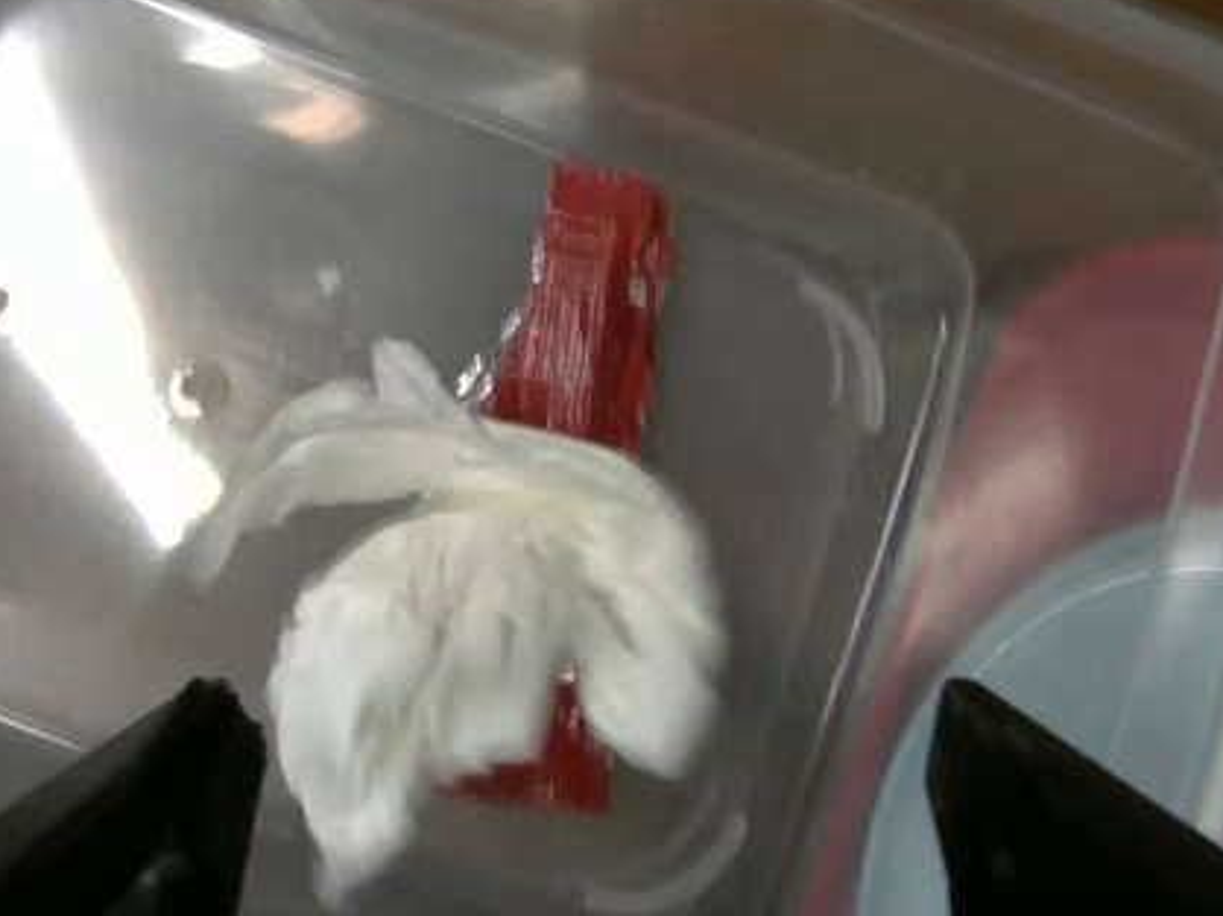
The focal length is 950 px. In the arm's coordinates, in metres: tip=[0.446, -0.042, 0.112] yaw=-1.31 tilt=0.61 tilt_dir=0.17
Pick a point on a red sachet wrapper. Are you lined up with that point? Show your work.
Red sachet wrapper: at (572, 387)
Going straight down, the gripper lands at: (560, 631)
Gap right in the image ≈ 0.002 m
Gap up in the image ≈ 0.049 m
Image right, in the arm's axes = (cos(yaw), sin(yaw)) = (cos(-1.31), sin(-1.31)) = (0.258, -0.966)
Image up, in the arm's axes = (-sin(yaw), cos(yaw)) = (0.966, 0.258)
Move = gap right × image right + gap up × image up = 0.002 × (0.258, -0.966) + 0.049 × (0.966, 0.258) = (0.048, 0.011) m
Target = tip + move = (0.446, -0.042) + (0.048, 0.011) = (0.494, -0.031) m
Distance to move = √(0.048² + 0.011²) = 0.049 m
Lined up (within 0.02 m)? 0.049 ≥ 0.02, so no
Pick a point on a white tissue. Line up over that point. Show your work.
White tissue: at (539, 575)
Going straight down, the gripper lands at: (560, 631)
Gap right in the image ≈ -0.004 m
Gap up in the image ≈ 0.011 m
Image right, in the arm's axes = (cos(yaw), sin(yaw)) = (cos(-1.31), sin(-1.31)) = (0.258, -0.966)
Image up, in the arm's axes = (-sin(yaw), cos(yaw)) = (0.966, 0.258)
Move = gap right × image right + gap up × image up = -0.004 × (0.258, -0.966) + 0.011 × (0.966, 0.258) = (0.010, 0.007) m
Target = tip + move = (0.446, -0.042) + (0.010, 0.007) = (0.456, -0.035) m
Distance to move = √(0.010² + 0.007²) = 0.012 m
Already lined up (within 0.02 m)? 0.012 < 0.02, so yes
